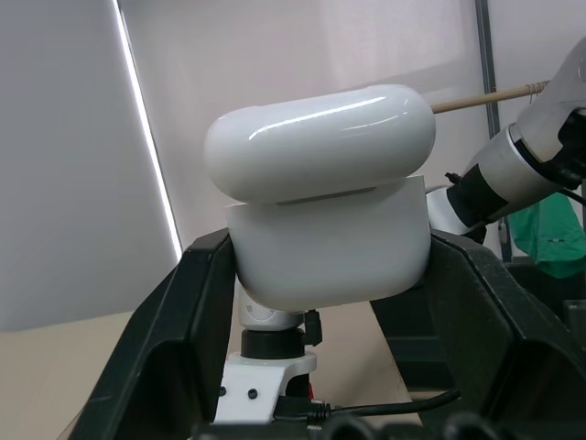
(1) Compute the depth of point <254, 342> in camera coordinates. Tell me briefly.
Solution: In this image, the depth of point <254, 342> is roughly 0.270 m.
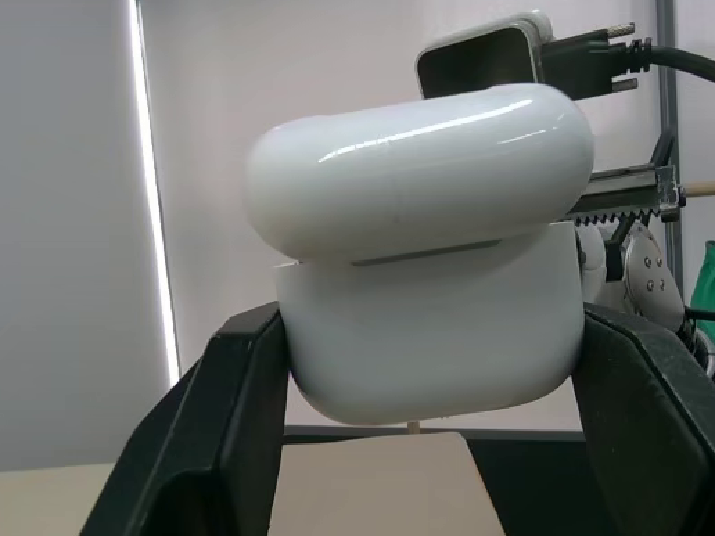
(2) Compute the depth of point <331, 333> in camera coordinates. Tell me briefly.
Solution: In this image, the depth of point <331, 333> is roughly 0.090 m.
